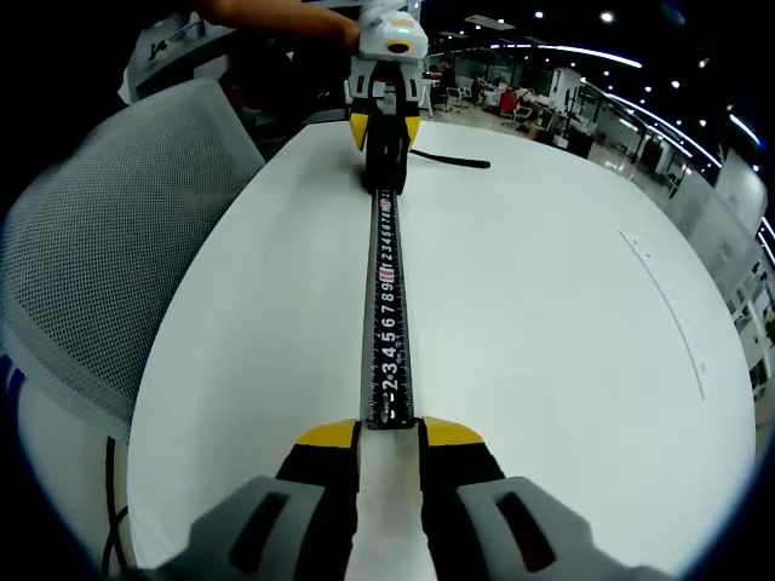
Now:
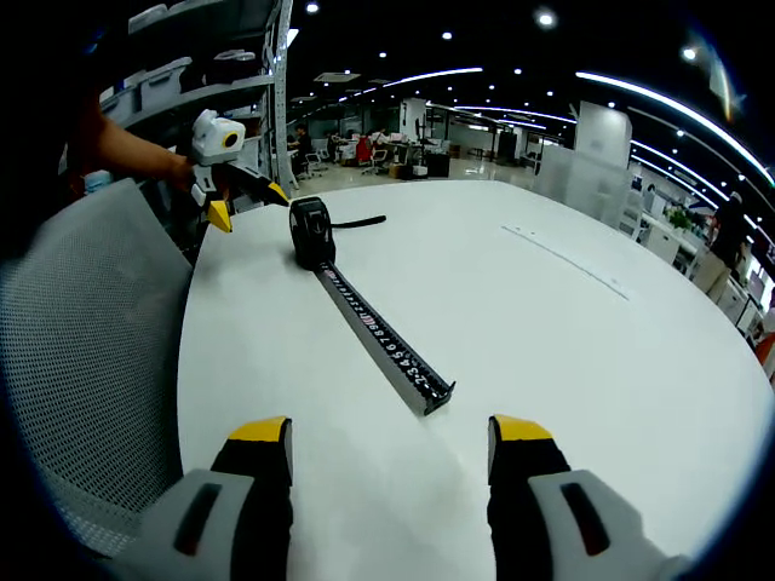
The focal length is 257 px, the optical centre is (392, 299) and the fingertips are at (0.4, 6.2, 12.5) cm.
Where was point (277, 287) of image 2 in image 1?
[329, 206]
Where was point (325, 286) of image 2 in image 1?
[372, 217]
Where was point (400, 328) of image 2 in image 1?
[416, 300]
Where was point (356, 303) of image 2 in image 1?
[389, 248]
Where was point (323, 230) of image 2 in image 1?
[394, 153]
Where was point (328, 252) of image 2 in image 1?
[396, 179]
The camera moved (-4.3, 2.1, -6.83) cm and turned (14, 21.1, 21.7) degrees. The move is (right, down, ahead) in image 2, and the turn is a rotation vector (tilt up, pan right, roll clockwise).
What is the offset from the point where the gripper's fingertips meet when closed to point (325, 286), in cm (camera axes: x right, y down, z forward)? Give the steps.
In image 1: (372, 217)
Lens distortion: small
With the camera's turn undone = (372, 217) rotated by (-14, -21.1, -21.7) degrees = (254, 309)
Shift in x = 254 - 325 = -71 px
Pixels from centre = 254 - 392 = -138 px
Depth = (focal length × move right - pixels from centre × move ahead) / shift = (257 × (-4.3) - (-138) × (-6.83)) / (-71) = (-1105.1 - 942.54) / (-71) = -2047.64 / (-71) = 28.8 cm
Right of the camera ≈ -7.7 cm
Down from the camera ≈ -1.5 cm
From the fingertips = (right, down, depth) - fingertips = (-7.7, -1.5, 28.8) - (0.4, 6.2, 12.5) = (-8.1, -7.7, 16.3) cm
Between the fingers? no
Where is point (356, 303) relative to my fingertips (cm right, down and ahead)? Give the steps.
In image 1: (389, 248)
Lens distortion: small
With the camera's turn undone = (389, 248) rotated by (-14, -21.1, -21.7) degrees = (284, 333)
Shift in x = 284 - 356 = -72 px
Pixels from centre = 284 - 392 = -108 px
Depth = (focal length × move right - pixels from centre × move ahead) / shift = (257 × (-4.3) - (-108) × (-6.83)) / (-72) = (-1105.1 - 737.64) / (-72) = -1842.74 / (-72) = 25.6 cm
Right of the camera = (x - centre x) × depth / focal length = (356 - 392) × 25.6 / 257 = -3.6 cm
Down from the camera = (y - centre y) × depth / focal length = (303 - 299) × 25.6 / 257 = 0.4 cm
From the fingertips = (right, down, depth) - fingertips = (-3.6, 0.4, 25.6) - (0.4, 6.2, 12.5) = (-4.0, -5.8, 13.1) cm
Between the fingers? no
